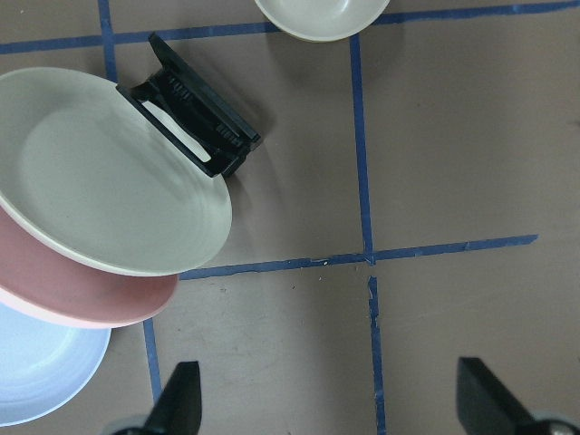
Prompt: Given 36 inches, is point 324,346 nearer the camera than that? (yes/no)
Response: yes

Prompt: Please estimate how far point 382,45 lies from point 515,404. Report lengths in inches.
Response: 15.2

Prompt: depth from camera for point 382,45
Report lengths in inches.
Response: 16.7

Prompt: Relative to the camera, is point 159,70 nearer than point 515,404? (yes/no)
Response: no

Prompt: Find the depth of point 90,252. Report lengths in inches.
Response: 11.1

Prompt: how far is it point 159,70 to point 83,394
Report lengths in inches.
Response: 13.9

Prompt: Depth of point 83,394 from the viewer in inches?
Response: 17.9

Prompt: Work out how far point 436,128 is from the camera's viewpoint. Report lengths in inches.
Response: 17.3

